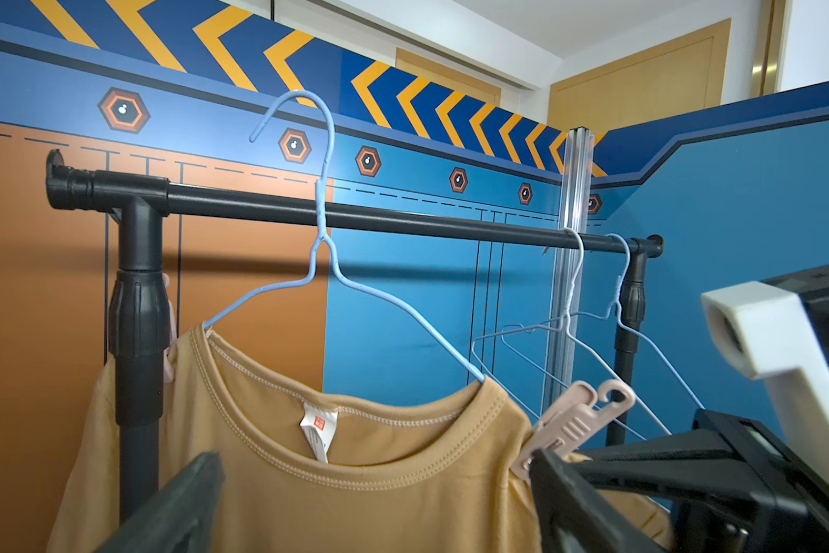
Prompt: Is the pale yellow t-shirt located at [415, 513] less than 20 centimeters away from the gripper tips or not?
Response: yes

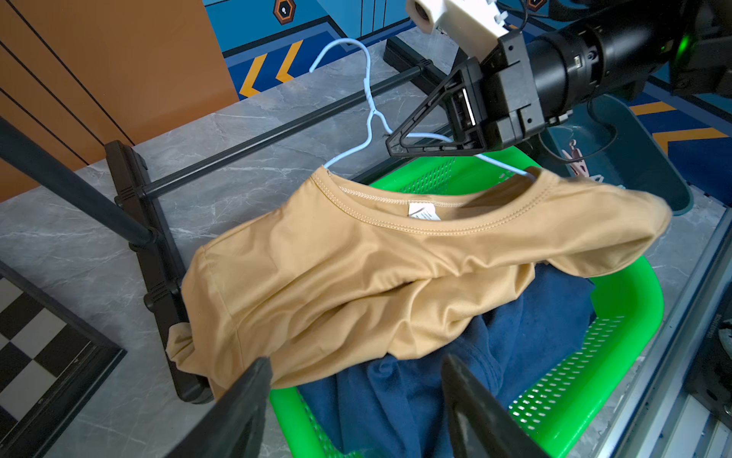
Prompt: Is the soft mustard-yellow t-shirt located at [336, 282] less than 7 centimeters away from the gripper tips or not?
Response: no

